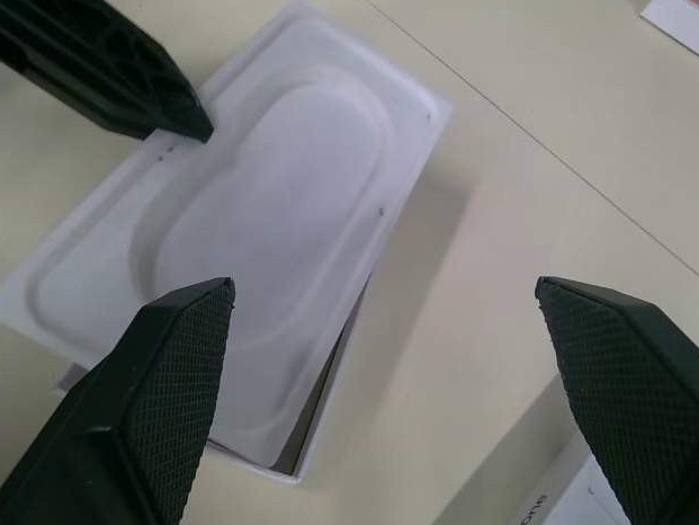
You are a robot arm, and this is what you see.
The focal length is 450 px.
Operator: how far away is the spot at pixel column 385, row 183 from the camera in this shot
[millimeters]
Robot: 187 mm, roughly.
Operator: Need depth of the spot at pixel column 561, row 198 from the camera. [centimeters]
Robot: About 26.5 cm.
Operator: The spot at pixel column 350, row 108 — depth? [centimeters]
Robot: Looks like 18.5 cm.
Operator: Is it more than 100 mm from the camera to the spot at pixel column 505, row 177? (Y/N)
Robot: Y.
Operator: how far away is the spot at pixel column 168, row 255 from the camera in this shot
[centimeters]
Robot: Somewhere near 13.9 cm.
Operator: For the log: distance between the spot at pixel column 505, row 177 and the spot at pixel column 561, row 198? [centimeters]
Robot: About 3.6 cm.
